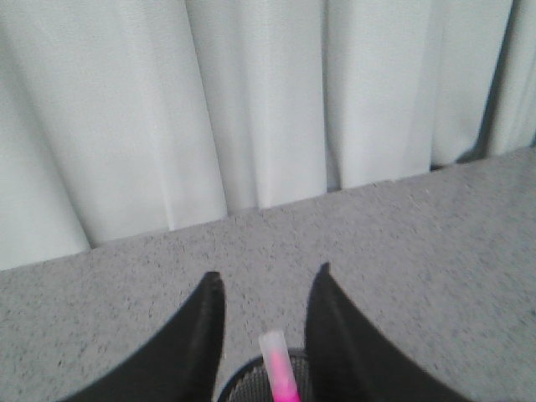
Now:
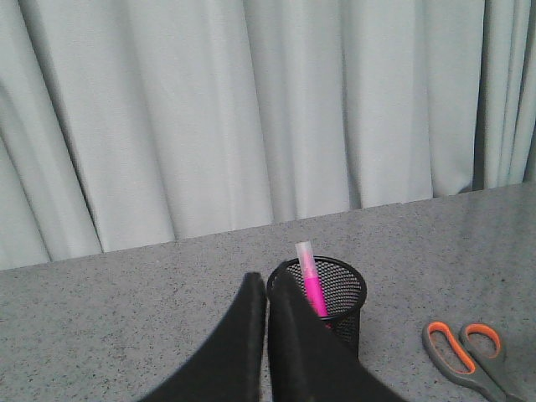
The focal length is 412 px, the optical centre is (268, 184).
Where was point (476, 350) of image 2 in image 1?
out of view
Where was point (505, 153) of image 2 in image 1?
[521, 111]
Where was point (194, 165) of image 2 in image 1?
[106, 146]
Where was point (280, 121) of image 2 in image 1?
[232, 79]
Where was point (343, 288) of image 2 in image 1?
out of view
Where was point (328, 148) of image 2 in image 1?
[301, 117]
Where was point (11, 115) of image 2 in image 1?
out of view
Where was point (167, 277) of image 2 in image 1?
[73, 322]
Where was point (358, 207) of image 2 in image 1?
[337, 185]
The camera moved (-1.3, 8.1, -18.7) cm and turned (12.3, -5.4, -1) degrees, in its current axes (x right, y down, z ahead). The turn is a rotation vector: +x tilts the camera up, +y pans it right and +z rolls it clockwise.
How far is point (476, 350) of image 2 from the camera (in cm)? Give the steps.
Same point in image 1: out of view, so can't triangulate
Depth ≈ 40.4 cm
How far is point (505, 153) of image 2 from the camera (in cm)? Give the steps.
Same point in image 1: (521, 111)
Lens distortion: small
Without the rotation = (521, 111) rotated by (-12.3, 5.4, 1) degrees = (574, 203)
Parallax in x = 574 - 505 = 69 px
Pixels from centre = 574 - 268 = 306 px
Depth = (focal length * move right - pixels from centre * move ahead) / parallax = (412 * (-1.3) - 306 * (-18.7)) / 69 = (-535.6 - (-5722.2)) / 69 = 5186.6 / 69 = 75.2 cm
